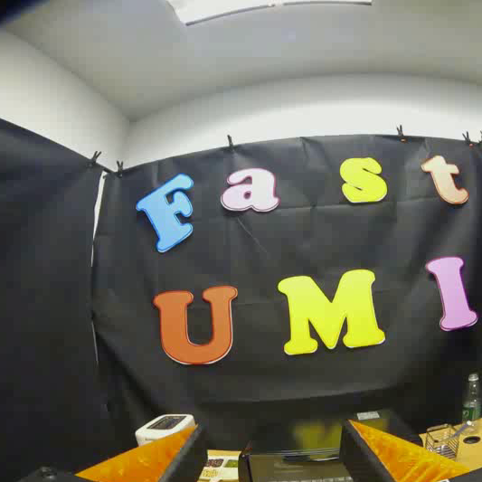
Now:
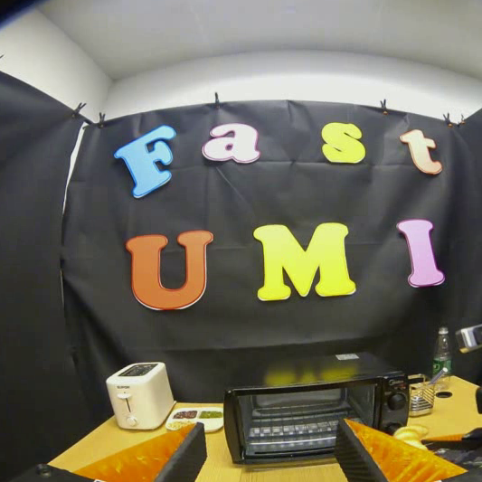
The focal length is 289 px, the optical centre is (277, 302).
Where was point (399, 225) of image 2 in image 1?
[428, 265]
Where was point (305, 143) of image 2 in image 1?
[324, 184]
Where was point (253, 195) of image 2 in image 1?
[275, 246]
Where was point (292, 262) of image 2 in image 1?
[318, 314]
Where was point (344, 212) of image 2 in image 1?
[370, 257]
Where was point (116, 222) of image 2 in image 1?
[142, 277]
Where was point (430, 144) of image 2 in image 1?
[452, 170]
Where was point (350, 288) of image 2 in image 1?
[379, 338]
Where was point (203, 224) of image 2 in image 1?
[227, 279]
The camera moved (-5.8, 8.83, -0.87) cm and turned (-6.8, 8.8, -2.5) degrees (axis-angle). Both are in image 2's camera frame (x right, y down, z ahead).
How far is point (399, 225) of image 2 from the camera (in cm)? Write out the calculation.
Same point in image 1: (428, 265)
Lens distortion: too large to triangulate
Estimated depth ≈ 99.2 cm
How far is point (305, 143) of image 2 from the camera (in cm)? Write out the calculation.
Same point in image 1: (324, 184)
Lens distortion: too large to triangulate
Estimated depth ≈ 100.5 cm
